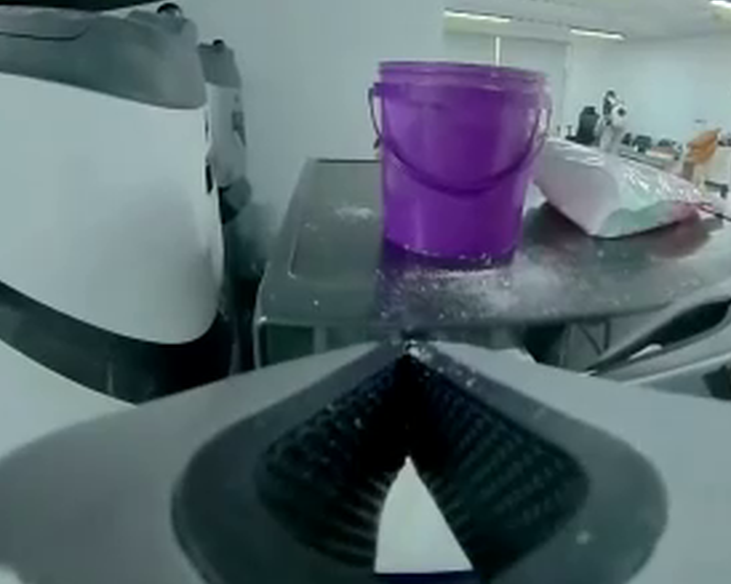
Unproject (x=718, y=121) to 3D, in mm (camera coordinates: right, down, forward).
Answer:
(3832, -1528, 3148)

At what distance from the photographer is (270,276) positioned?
0.305 meters

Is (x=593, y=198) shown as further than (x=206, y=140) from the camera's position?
No

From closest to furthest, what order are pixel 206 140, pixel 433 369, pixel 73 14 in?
pixel 433 369
pixel 73 14
pixel 206 140

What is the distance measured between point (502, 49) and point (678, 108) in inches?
86.07

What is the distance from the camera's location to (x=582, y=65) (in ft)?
12.951

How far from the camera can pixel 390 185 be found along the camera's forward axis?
34.8cm

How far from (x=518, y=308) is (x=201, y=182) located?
0.426m

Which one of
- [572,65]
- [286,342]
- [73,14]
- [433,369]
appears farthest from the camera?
[572,65]

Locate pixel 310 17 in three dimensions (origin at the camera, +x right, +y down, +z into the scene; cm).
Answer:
(-23.0, -101.2, 126.8)

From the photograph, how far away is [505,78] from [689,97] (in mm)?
4965

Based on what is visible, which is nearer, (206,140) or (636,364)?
(636,364)

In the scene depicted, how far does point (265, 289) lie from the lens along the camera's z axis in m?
0.288

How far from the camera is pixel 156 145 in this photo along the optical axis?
0.385 meters

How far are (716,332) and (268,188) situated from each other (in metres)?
1.622

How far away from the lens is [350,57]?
1.379m

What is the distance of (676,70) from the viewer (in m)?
3.308

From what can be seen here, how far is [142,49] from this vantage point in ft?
1.139

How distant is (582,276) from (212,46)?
3.625ft

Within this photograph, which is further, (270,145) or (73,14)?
(270,145)

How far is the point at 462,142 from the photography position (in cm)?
29.1

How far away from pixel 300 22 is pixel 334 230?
1.302 m

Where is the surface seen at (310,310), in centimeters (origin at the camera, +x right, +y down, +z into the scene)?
(-3.5, 1.3, 26.8)
